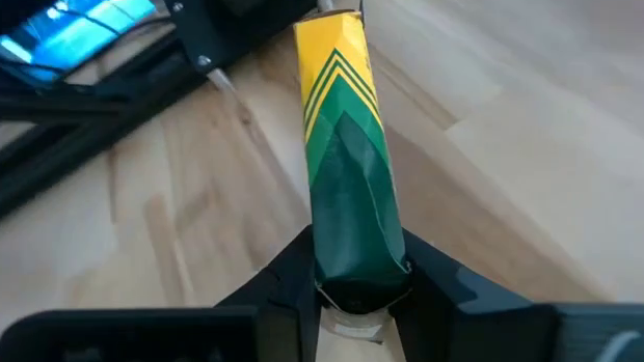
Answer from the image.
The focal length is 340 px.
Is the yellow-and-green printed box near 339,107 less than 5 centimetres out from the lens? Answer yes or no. No.
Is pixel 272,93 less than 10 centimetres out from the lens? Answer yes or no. No.
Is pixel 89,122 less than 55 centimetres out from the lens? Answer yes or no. Yes.
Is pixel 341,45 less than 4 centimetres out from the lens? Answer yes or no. No.
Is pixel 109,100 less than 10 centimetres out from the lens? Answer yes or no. No.
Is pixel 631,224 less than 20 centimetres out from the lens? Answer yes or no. Yes.
